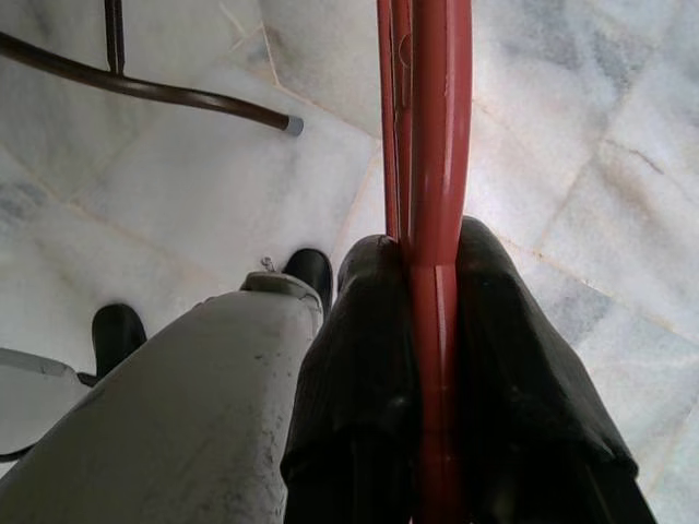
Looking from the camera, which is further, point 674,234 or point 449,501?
point 674,234

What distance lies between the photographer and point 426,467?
63 mm

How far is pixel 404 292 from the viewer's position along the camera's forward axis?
7.0cm

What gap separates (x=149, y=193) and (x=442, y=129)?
2.042 ft

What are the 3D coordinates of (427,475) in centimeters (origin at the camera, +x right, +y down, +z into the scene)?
(1.1, 3.2, 6.3)

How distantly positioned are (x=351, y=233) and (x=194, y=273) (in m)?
0.224

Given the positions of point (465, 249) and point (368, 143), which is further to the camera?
point (368, 143)

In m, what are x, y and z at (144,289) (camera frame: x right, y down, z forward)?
(-0.282, 0.050, 0.613)

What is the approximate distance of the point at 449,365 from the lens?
2.56 inches

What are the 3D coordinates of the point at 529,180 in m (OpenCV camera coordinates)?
(0.259, -0.105, 0.636)

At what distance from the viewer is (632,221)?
2.124ft

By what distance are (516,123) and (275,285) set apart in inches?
18.25

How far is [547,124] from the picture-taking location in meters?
0.636

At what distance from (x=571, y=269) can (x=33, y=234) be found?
2.489 feet

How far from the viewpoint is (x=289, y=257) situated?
62.0 cm

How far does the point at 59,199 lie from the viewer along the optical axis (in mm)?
608

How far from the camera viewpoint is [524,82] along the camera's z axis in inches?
24.91

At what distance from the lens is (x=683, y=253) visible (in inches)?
25.74

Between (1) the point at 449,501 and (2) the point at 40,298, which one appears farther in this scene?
(2) the point at 40,298

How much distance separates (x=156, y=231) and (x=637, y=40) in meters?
0.737

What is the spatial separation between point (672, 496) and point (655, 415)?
4.85 inches
